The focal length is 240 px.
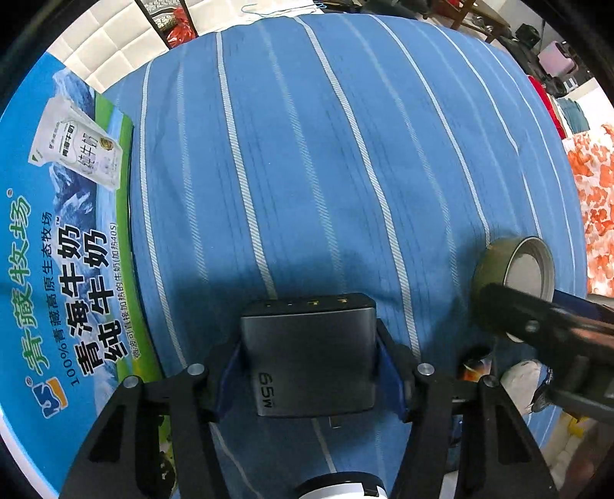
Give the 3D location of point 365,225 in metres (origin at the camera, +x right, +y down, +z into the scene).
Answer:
(0.030, -0.019, 0.121)

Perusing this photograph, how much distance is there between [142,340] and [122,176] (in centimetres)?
10.8

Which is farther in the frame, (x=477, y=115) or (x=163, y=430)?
(x=477, y=115)

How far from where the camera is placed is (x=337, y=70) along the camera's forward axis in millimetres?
120

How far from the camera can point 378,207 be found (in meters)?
0.121

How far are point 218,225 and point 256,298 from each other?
4.5cm

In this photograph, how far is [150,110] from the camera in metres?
0.122

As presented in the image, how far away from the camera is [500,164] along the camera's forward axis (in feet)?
0.388

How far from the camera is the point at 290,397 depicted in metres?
0.089

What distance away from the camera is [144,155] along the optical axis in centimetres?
12.2

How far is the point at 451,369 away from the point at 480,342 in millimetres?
28

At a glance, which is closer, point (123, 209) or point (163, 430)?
point (163, 430)

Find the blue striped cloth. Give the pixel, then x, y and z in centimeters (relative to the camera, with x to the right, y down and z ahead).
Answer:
[307, 153], at (-0.1, -5.9, 12.1)

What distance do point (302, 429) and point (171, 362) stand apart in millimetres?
95

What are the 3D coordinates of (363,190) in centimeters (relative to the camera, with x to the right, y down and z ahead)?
(2.9, -3.8, 12.1)

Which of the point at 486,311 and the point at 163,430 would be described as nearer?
the point at 163,430

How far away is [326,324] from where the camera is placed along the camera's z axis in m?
0.088

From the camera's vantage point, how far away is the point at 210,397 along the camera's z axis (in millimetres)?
62
